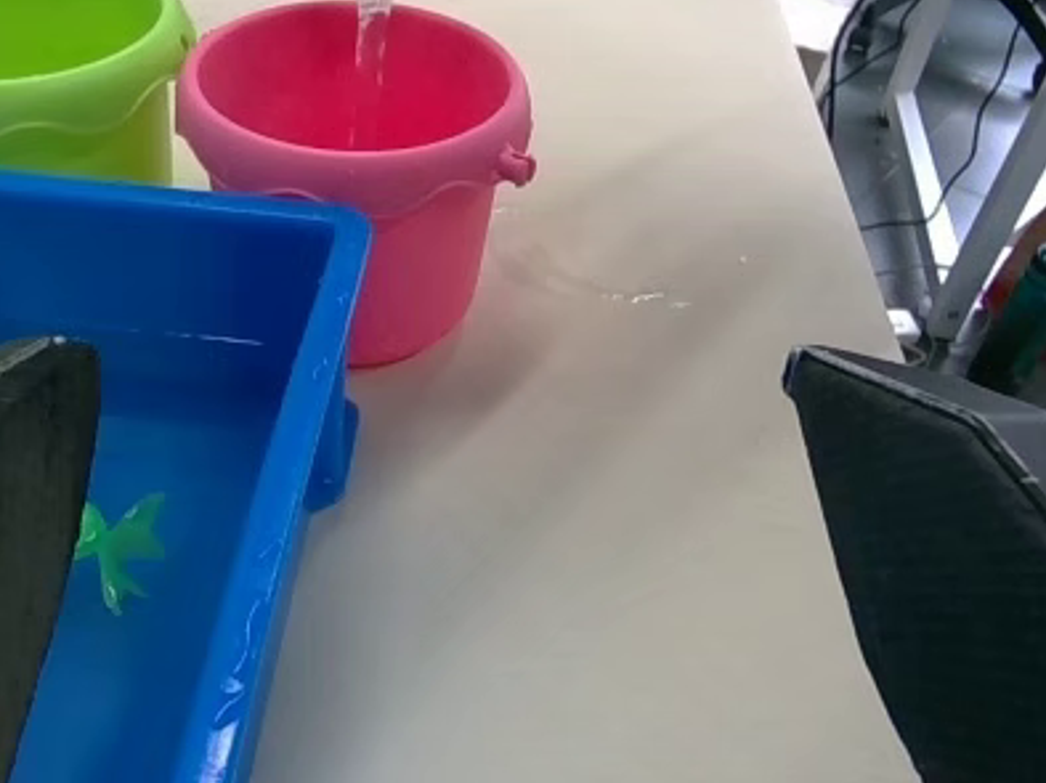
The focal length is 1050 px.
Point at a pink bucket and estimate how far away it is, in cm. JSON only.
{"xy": [309, 120], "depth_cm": 38.2}
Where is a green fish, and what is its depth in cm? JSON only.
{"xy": [128, 542], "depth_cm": 28.4}
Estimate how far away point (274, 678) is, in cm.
26.6
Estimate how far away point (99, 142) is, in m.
0.34
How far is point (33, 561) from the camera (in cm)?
7.8
